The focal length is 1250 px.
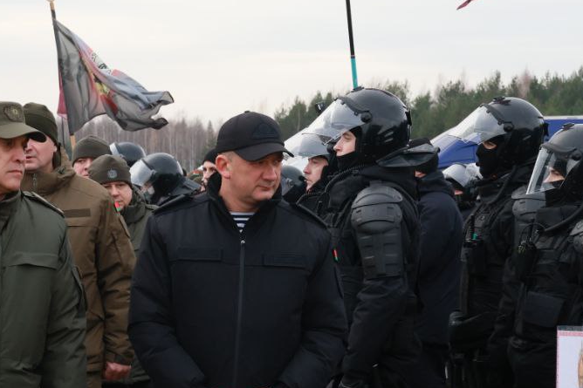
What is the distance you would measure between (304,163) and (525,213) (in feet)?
21.6

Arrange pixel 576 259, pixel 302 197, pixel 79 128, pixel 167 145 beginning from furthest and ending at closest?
pixel 167 145 > pixel 79 128 > pixel 302 197 > pixel 576 259

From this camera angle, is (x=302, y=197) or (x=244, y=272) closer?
(x=244, y=272)

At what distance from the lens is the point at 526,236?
5986 millimetres

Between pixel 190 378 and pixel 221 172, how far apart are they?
2.74 feet

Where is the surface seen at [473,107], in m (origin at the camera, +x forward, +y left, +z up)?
(35.37, -5.08, 2.40)

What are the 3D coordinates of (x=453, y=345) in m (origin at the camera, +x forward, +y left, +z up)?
(7.47, -0.96, -0.91)

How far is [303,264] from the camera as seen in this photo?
4797 millimetres

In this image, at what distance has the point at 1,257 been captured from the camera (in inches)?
179

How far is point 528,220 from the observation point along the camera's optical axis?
20.5 ft

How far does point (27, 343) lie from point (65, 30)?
8.00m

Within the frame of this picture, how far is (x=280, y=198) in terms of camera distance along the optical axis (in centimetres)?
493

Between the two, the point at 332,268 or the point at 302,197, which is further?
the point at 302,197

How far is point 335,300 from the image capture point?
4.92m

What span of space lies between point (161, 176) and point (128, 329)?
19.4ft

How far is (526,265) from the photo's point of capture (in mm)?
5925

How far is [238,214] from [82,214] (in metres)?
1.64

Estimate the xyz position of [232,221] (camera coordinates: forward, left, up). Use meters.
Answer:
(4.79, 0.23, -0.11)

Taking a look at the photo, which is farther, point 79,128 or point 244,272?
point 79,128

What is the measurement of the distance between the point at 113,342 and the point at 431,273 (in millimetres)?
2587

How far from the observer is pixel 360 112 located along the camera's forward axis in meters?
6.41

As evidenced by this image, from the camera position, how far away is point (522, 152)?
23.7ft

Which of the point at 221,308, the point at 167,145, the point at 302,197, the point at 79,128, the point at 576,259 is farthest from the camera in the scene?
the point at 167,145
